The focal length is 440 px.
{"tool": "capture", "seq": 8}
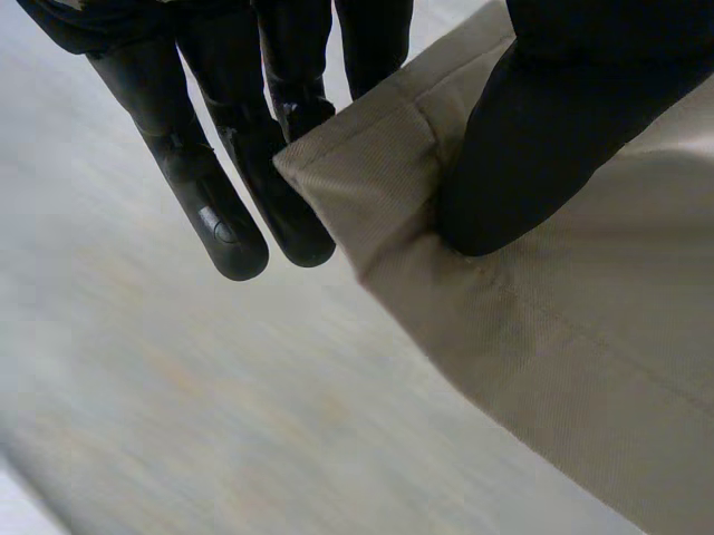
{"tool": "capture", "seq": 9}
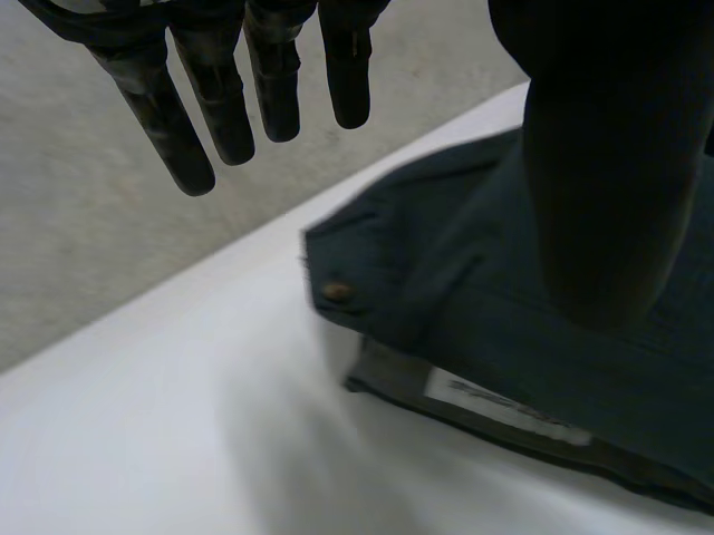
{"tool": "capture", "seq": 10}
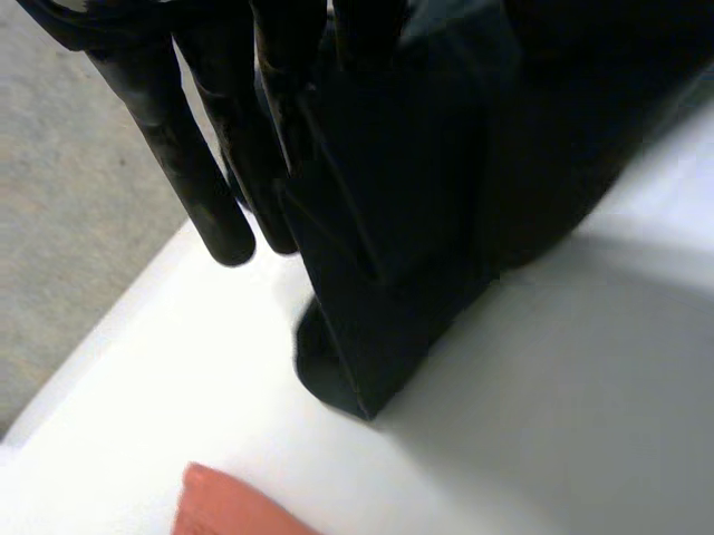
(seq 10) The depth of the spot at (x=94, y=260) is 53.6 centimeters.
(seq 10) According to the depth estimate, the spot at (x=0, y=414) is 52.7 centimeters from the camera.
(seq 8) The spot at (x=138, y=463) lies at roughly 54.9 centimeters from the camera.
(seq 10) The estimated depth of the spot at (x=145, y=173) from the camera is 53.9 centimeters.
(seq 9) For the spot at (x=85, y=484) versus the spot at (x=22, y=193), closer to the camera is the spot at (x=85, y=484).
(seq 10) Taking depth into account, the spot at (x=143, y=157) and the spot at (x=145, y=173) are 1.9 centimeters apart.
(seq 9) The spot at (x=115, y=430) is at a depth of 32.8 centimeters.
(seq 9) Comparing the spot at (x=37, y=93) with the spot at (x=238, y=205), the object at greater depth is the spot at (x=238, y=205).
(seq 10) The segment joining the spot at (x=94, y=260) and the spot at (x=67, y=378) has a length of 14.6 centimeters.
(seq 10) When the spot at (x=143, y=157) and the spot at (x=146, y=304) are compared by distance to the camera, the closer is the spot at (x=146, y=304).
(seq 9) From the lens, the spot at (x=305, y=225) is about 59.9 centimeters away.
